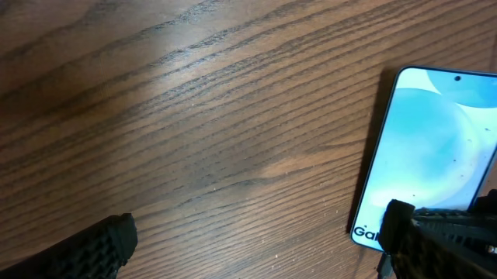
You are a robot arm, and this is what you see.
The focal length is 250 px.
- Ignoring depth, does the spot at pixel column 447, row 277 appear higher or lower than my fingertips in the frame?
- Lower.
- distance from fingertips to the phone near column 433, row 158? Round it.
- 17 cm.
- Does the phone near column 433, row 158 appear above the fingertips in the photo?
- Yes.
